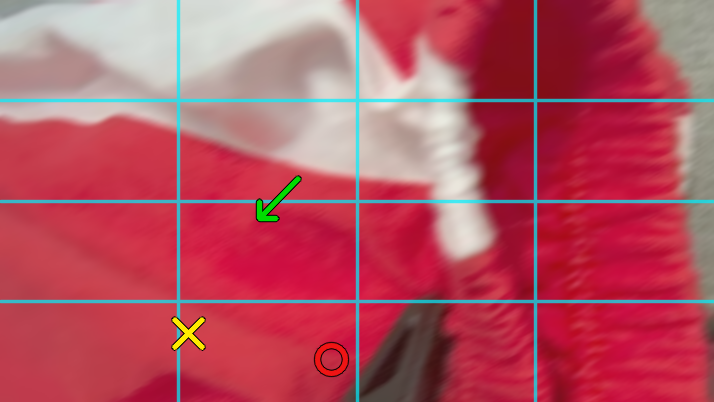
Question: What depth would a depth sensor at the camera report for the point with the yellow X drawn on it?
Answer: ~119 mm

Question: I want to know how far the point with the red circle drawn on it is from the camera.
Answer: ~109 mm

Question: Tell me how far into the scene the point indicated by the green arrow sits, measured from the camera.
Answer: ~123 mm

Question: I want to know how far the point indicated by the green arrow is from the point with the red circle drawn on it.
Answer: ~30 mm

